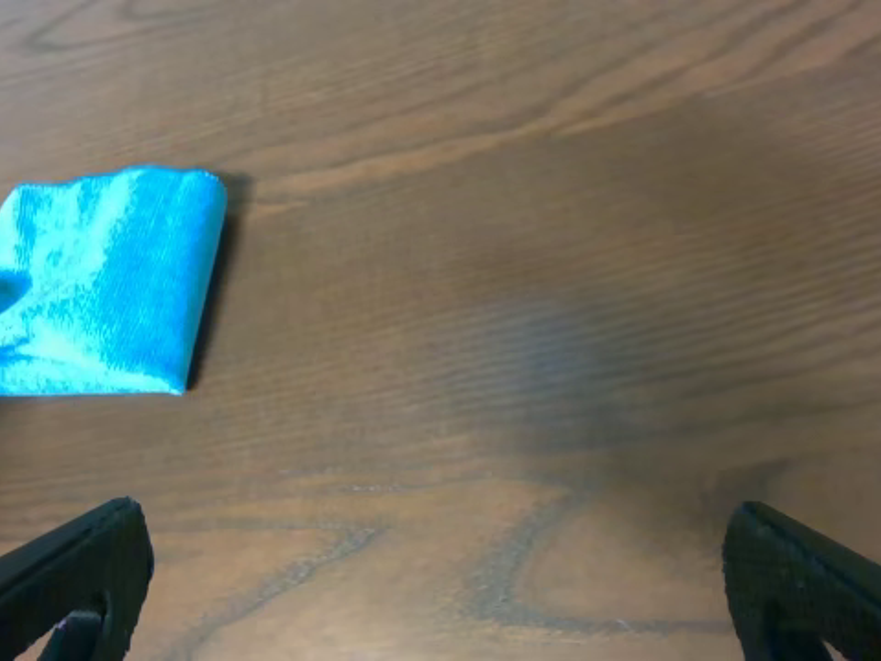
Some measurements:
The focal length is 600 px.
The lateral move that lines the hand up with the blue cloth at (59, 314) is 17.5 centimetres left.
The forward distance from the fingertips along the gripper's axis to the blue cloth at (59, 314) is 18.3 centimetres.
